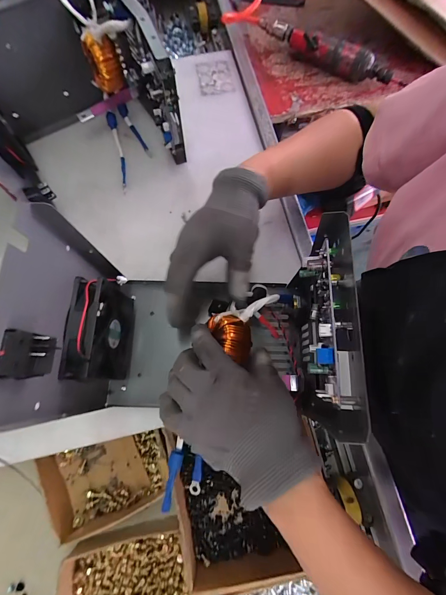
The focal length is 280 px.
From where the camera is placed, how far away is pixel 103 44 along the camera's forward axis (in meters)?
0.35

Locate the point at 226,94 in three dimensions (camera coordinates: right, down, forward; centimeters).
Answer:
(0.7, -35.1, 49.3)

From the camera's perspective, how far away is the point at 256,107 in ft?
1.53

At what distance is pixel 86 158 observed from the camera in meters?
0.42

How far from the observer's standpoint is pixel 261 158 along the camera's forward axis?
283 millimetres

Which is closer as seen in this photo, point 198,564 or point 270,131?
point 198,564

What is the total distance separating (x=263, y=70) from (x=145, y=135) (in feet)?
0.82

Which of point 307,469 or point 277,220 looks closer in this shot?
point 307,469

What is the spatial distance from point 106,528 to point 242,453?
0.25 meters

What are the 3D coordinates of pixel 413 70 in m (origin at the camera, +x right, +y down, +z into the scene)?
(0.350, -0.417, 0.522)

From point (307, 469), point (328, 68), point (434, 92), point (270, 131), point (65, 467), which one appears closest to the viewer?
point (307, 469)

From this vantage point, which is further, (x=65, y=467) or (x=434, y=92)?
(x=65, y=467)

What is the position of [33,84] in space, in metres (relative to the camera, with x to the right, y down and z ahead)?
(-0.269, -0.302, 0.404)

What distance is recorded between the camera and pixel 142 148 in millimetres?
442

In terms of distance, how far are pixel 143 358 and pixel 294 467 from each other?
0.23m

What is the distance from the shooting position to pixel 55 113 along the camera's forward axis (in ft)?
1.45

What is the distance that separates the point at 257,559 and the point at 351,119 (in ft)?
1.72

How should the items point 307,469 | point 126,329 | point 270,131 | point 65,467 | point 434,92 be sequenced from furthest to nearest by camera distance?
point 270,131
point 65,467
point 126,329
point 434,92
point 307,469

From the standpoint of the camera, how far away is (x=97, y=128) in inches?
16.89

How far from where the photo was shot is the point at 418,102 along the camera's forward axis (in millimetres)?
246

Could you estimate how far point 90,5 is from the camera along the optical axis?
345mm

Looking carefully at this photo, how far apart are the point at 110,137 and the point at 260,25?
35.0 centimetres

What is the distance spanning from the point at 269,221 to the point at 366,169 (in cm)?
13.6
